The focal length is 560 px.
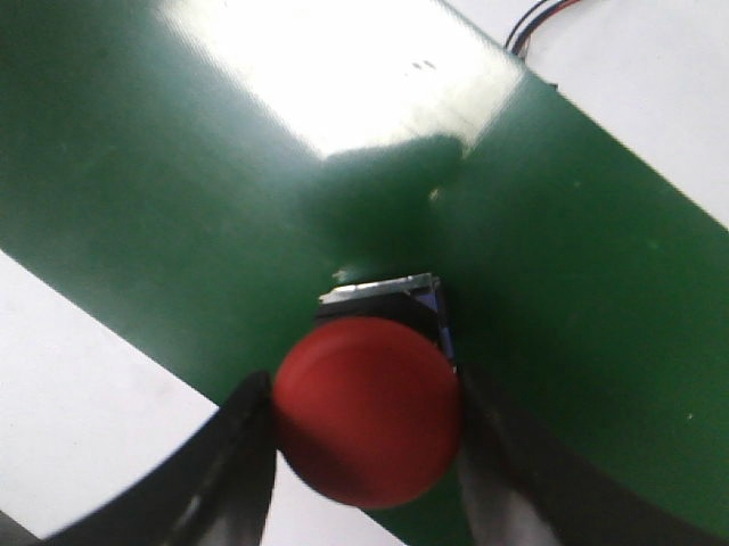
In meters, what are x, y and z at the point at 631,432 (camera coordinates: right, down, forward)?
(0.089, 0.057, 0.187)

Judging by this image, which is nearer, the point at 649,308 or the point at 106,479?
the point at 649,308

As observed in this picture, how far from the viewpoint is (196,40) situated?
174 millimetres

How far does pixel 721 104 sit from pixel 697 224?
9.6 cm

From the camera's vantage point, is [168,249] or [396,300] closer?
[396,300]

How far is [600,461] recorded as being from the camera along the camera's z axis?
0.189 meters

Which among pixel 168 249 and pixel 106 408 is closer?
pixel 168 249

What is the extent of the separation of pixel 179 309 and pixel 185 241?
0.91 inches

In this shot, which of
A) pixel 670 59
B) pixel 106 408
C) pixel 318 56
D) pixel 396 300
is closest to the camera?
pixel 396 300

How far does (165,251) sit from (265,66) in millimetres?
67

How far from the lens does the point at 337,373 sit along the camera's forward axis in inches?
4.06

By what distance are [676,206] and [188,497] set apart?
0.539 ft

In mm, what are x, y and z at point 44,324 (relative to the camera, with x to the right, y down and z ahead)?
(-148, 30, 265)

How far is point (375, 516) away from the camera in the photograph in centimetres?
19.5

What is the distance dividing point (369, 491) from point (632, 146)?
0.200 meters

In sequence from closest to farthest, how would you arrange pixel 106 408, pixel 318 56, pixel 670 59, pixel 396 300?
1. pixel 396 300
2. pixel 318 56
3. pixel 670 59
4. pixel 106 408

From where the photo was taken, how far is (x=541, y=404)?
0.187 m

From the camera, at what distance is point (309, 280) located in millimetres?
183

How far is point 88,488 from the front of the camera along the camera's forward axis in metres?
0.275

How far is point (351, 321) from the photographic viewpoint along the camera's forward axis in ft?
0.357

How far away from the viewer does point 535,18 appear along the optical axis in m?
0.217

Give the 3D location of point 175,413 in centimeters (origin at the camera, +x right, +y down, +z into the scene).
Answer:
(-8.8, 7.3, 26.8)

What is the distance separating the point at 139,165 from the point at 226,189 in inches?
1.12
